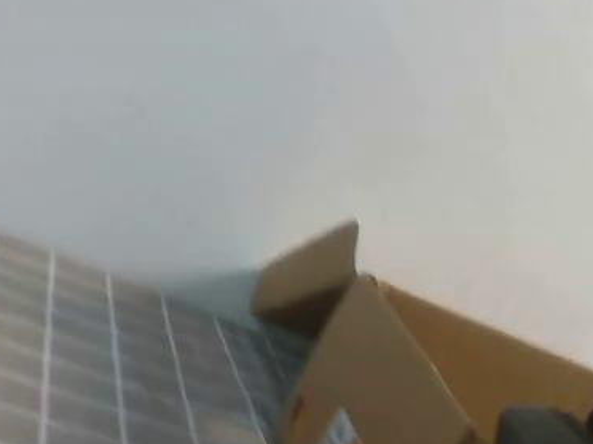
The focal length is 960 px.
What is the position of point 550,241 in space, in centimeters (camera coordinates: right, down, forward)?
(21.0, 1.7, 83.3)

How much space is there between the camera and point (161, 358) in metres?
0.65

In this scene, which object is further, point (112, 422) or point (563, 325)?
point (563, 325)

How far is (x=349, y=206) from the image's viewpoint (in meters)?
0.79

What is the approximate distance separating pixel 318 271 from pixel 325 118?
135 millimetres

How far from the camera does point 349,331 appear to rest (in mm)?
577

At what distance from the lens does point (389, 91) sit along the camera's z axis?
76.1 cm

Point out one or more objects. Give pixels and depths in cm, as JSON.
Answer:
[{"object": "pale wall", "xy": [182, 37], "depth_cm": 72.1}]

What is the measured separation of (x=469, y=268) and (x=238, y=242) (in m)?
0.20

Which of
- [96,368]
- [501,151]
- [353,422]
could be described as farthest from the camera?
[501,151]

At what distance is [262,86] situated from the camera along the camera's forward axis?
2.440 feet

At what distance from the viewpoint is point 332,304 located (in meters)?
0.69

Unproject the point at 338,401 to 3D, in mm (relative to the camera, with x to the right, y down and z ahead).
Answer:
(24, 102, 547)

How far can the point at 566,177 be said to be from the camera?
0.81m

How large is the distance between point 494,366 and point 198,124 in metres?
0.28

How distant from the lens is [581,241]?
0.84 metres

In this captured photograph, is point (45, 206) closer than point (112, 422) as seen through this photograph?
No

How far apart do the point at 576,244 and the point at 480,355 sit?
9.44 inches
